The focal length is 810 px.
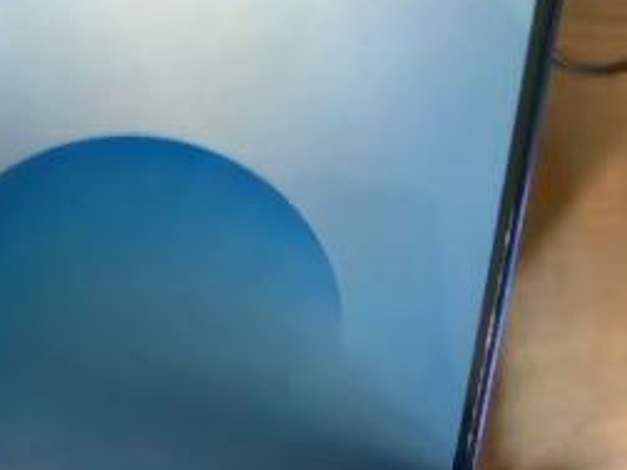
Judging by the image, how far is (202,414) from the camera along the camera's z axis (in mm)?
84

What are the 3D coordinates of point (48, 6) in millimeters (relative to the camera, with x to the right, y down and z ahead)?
(-23, -20, 69)

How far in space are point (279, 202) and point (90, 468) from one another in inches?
1.36

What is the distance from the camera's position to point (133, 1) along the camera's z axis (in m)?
0.071

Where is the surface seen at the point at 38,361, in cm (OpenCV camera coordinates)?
(-2.8, 1.3, 7.8)

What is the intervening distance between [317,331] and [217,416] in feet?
0.045

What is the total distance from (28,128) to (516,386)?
1.494 feet

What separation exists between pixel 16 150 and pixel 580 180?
46.6 centimetres

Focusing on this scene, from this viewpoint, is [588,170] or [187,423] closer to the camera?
[187,423]

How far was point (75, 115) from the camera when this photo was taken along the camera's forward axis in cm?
7.3

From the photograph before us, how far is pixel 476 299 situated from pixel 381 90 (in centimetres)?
2.3

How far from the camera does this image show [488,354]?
0.089m

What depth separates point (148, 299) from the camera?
3.11 inches

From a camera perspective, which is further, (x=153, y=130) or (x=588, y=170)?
(x=588, y=170)

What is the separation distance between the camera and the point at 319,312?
8.3 cm

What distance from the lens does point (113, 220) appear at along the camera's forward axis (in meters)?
0.076

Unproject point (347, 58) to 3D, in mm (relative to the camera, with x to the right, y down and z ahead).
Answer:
(3, -16, 77)

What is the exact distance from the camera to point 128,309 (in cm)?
7.9

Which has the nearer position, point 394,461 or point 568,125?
point 394,461

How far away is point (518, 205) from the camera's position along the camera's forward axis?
0.085 meters

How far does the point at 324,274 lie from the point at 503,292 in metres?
0.018
